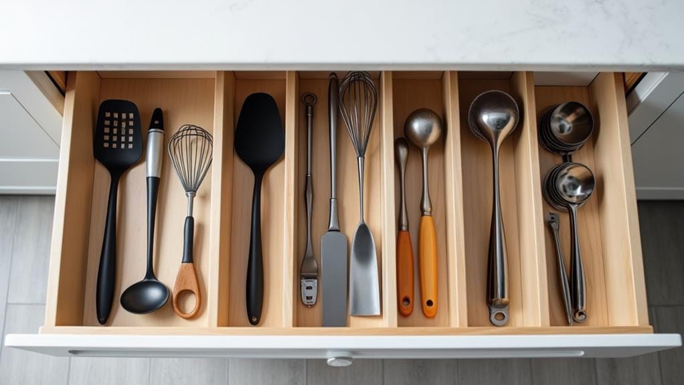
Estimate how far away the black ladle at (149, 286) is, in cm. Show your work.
Opposite edges: (162, 111), (130, 312)
Physical size ≈ 35.3 cm
Size in the image = √((162 - 130)² + (312 - 111)²) = 204 px
Focal length ≈ 700 px
Distance = focal length · physical size / size in the image = 700 · 35.3 / 204 = 121.1 cm
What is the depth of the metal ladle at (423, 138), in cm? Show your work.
Opposite edges: (423, 108), (423, 315)
Physical size ≈ 36.3 cm
Size in the image = 315 - 108 = 207 px
Distance = focal length · physical size / size in the image = 700 · 36.3 / 207 = 122.8 cm
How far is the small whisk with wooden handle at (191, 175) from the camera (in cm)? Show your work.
Opposite edges: (190, 124), (190, 319)
Physical size ≈ 35.3 cm
Size in the image = 319 - 124 = 195 px
Distance = focal length · physical size / size in the image = 700 · 35.3 / 195 = 126.7 cm
